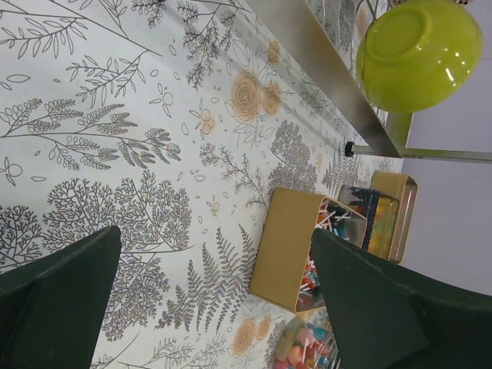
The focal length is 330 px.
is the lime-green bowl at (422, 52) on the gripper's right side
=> Yes
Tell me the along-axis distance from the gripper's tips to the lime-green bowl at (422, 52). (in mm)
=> About 197 millimetres.
